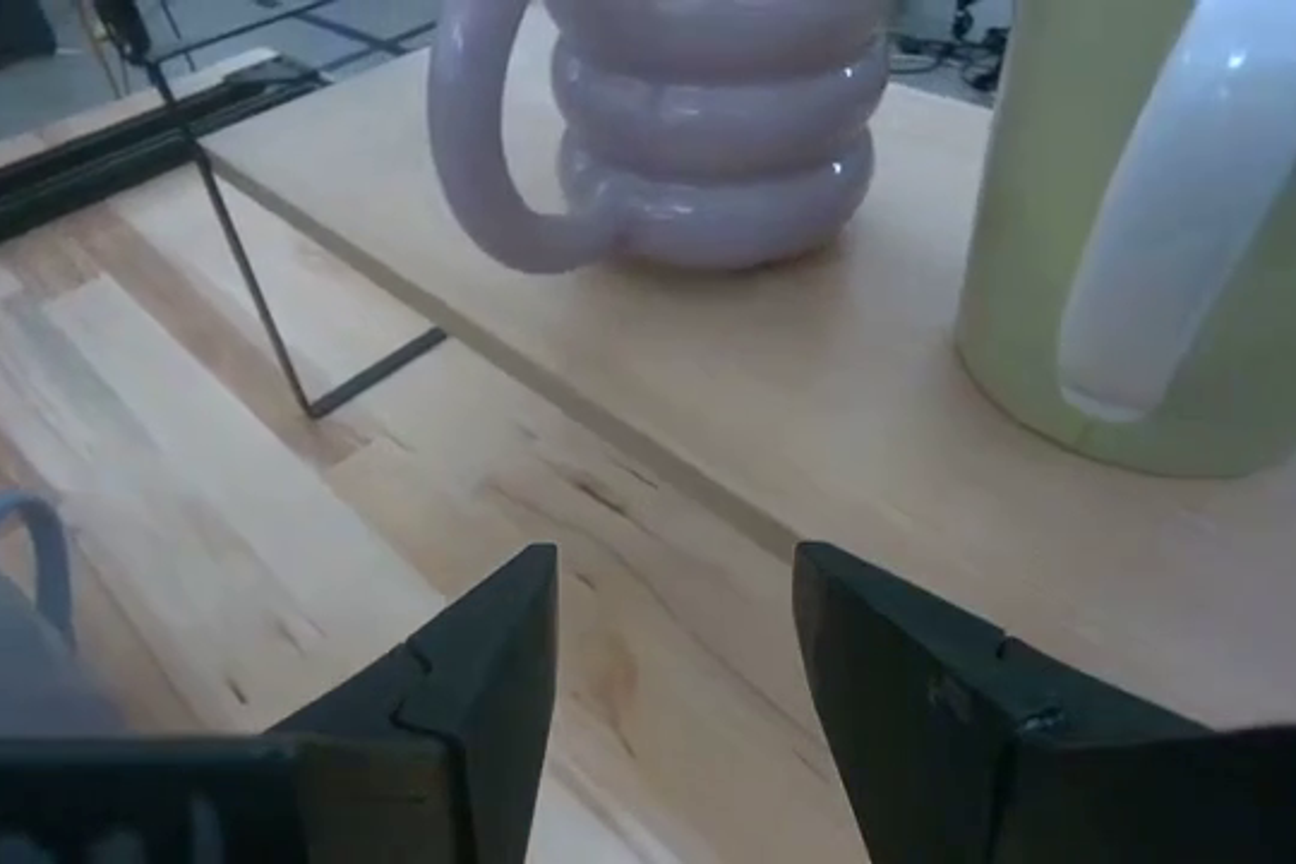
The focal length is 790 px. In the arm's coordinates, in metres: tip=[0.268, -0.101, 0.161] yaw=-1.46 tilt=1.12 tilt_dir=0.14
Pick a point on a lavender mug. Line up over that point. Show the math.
Lavender mug: at (670, 121)
Going straight down, the gripper lands: below the picture
Gap right in the picture ≈ 0.005 m
Gap up in the picture ≈ 0.120 m
Picture right, in the arm's axes = (cos(yaw), sin(yaw)) = (cos(-1.46), sin(-1.46)) = (0.111, -0.994)
Picture up, in the arm's axes = (-sin(yaw), cos(yaw)) = (0.994, 0.111)
Move = gap right × picture right + gap up × picture up = 0.005 × (0.111, -0.994) + 0.120 × (0.994, 0.111) = (0.120, 0.008) m
New position = tip + move = (0.268, -0.101) + (0.120, 0.008) = (0.388, -0.093) m
Length of the move = √(0.120² + 0.008²) = 0.120 m
Already lined up (within 0.02 m)? 0.120 ≥ 0.02, so no
